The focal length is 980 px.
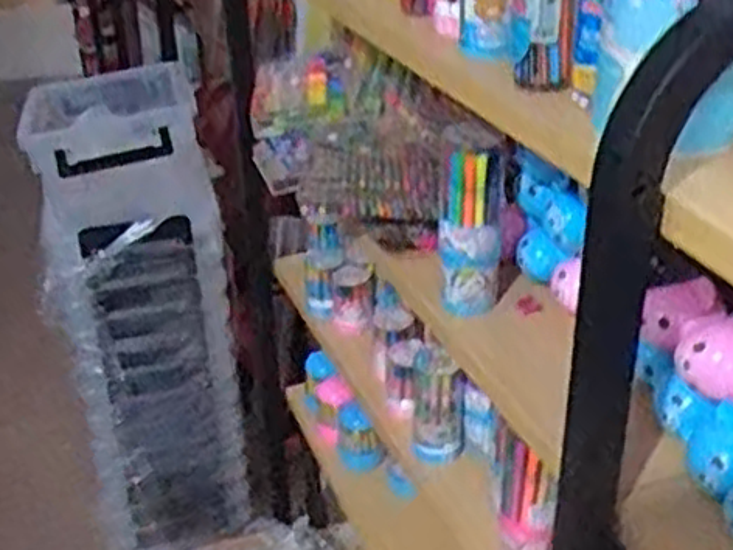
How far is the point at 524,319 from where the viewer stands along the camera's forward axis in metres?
0.92

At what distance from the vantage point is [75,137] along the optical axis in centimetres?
125.9

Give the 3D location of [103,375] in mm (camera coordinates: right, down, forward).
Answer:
(-381, 145, 1402)

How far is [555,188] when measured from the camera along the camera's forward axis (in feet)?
2.86

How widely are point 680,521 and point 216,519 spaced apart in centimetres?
101.8

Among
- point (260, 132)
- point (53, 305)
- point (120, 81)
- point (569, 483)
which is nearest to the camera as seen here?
point (569, 483)

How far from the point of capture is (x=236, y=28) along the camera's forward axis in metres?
1.34

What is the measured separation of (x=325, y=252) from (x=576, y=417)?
699 mm

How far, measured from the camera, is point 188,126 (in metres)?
1.34

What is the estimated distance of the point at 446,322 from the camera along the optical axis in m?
0.96

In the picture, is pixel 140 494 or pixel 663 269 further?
pixel 140 494

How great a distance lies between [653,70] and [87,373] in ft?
3.48

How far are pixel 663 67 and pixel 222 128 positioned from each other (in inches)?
63.86

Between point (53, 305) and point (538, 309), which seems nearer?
point (538, 309)

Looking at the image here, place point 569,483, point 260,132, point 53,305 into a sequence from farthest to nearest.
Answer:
point 53,305 > point 260,132 > point 569,483

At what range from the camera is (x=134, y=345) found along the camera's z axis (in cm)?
138.3

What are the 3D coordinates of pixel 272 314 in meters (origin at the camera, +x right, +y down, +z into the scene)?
(-0.147, 0.062, 1.525)

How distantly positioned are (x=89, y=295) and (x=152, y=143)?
23.2 cm

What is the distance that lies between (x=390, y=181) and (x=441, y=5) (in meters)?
0.21

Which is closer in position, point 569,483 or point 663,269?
point 663,269

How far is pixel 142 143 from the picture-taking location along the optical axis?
1.30 metres

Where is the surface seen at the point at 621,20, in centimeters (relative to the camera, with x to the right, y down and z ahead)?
(15.4, -15.3, 59.7)

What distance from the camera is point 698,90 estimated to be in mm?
527
